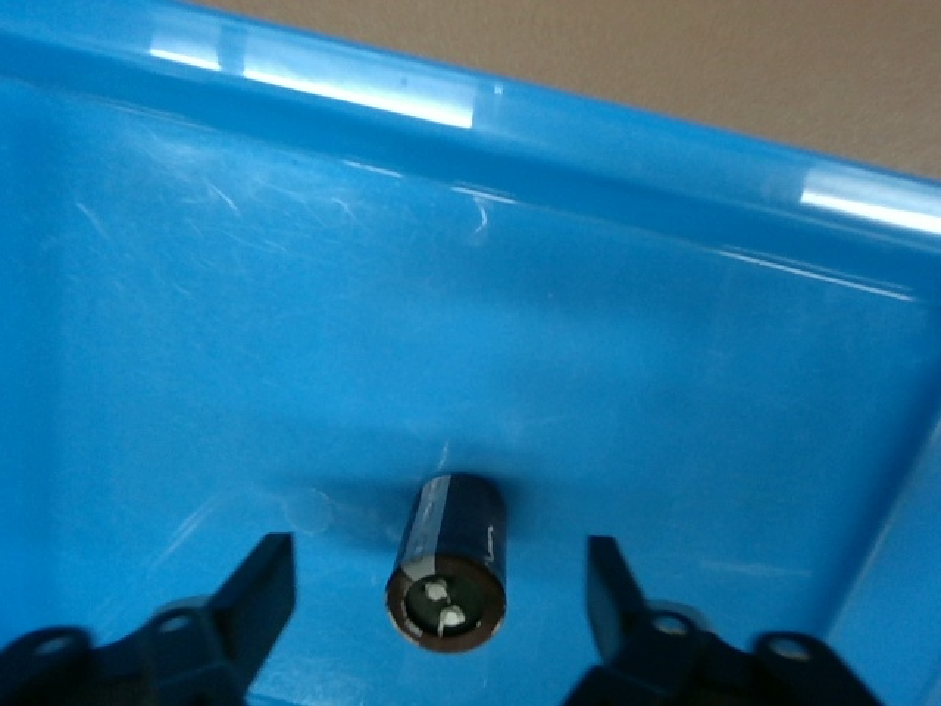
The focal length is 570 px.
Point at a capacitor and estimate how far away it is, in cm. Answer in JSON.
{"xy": [446, 589], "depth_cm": 13.9}
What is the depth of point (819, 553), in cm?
17.6
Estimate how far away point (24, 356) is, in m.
0.172
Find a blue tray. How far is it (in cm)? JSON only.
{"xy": [315, 272], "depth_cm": 16.0}
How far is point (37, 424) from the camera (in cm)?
17.8
